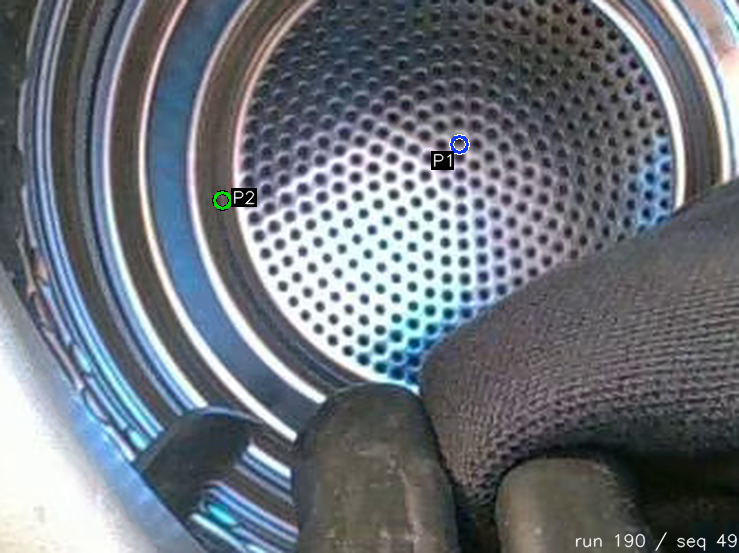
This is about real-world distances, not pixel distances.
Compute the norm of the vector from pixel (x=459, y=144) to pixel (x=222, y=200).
Approximately 16.9 cm.

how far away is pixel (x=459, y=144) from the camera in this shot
64.3 cm.

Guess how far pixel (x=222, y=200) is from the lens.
Estimated at 62.6 cm.

